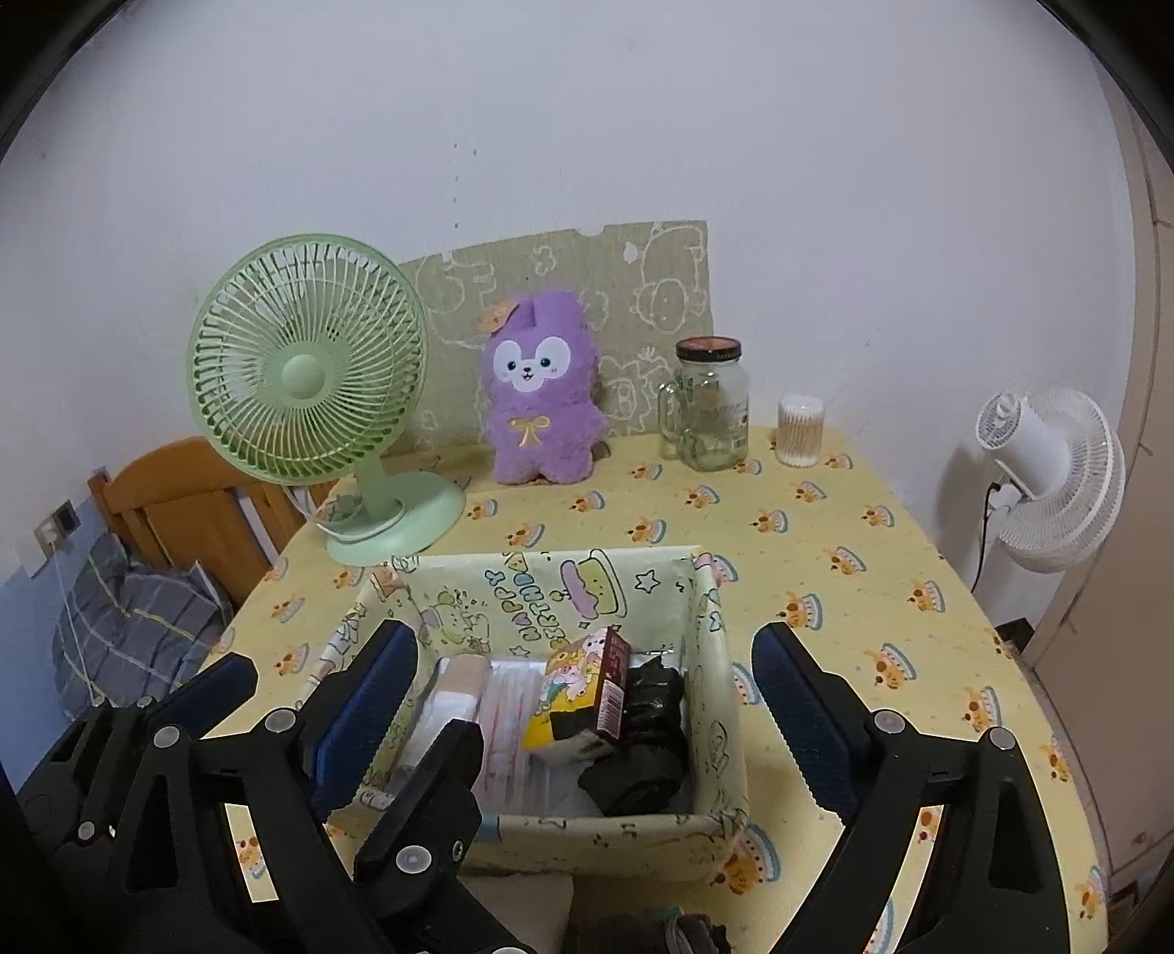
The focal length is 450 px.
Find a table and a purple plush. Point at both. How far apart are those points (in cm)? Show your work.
Table: at (844, 528), depth ~ 37.8 cm
Purple plush: at (540, 395), depth ~ 48.0 cm
Difference across the image ~ 32.6 cm
Depth difference = 48.0 - 37.8 = 10.2 cm
Total distance = sqrt(difference across the image**2 + depth difference**2) = sqrt(32.6**2 + 10.2**2) = 34.2 cm
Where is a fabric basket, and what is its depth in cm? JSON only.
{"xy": [716, 705], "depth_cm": 15.8}
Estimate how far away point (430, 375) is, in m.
0.58
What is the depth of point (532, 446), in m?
0.50
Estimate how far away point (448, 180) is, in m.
0.43
